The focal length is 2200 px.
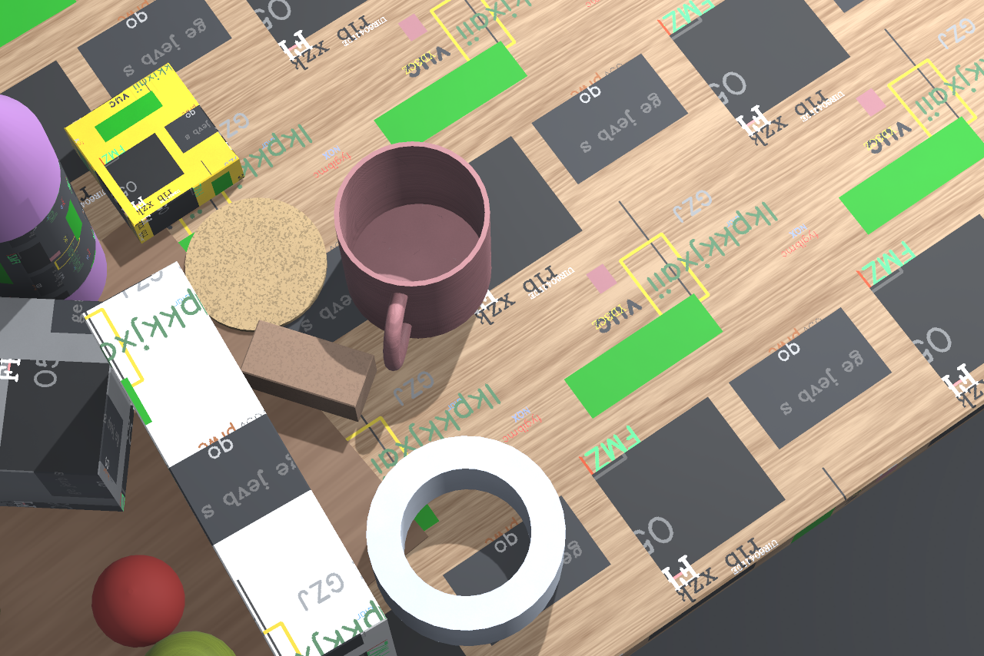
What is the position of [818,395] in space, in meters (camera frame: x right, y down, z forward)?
(0.201, 0.041, 1.352)

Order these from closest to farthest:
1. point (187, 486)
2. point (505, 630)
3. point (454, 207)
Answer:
point (187, 486) < point (505, 630) < point (454, 207)

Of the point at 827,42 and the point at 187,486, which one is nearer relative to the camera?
the point at 187,486

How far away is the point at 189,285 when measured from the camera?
3.878ft

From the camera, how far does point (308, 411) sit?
53.14 inches

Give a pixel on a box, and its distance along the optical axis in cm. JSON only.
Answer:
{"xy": [309, 370], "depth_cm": 132.4}

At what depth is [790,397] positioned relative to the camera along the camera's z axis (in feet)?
4.43

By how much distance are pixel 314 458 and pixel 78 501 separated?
143 mm

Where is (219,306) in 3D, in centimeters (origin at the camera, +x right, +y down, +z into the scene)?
(-17.0, -1.3, 136.8)

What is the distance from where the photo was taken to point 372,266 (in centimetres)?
137.7

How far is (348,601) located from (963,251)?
1.600 feet

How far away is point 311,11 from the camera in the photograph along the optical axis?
144.0 cm

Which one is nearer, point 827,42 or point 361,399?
point 361,399

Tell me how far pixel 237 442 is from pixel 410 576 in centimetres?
16.5

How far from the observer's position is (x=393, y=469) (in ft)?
4.22

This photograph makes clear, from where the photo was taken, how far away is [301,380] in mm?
1322

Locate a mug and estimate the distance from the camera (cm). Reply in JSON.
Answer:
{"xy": [413, 238], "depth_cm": 138.3}

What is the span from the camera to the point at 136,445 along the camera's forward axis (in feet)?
4.41

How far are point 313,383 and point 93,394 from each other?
0.441 ft
